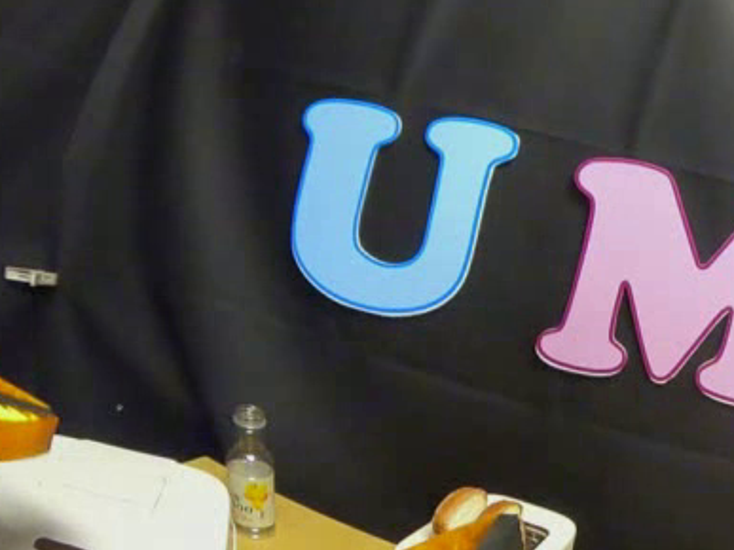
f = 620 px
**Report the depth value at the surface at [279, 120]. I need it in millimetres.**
896

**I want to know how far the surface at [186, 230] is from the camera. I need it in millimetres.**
935

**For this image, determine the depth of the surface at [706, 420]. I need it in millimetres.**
658

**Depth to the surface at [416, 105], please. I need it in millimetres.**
841

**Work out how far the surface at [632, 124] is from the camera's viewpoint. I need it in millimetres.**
702

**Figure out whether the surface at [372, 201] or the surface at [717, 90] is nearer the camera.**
surface at [717, 90]

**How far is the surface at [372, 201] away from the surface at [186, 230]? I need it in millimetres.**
312

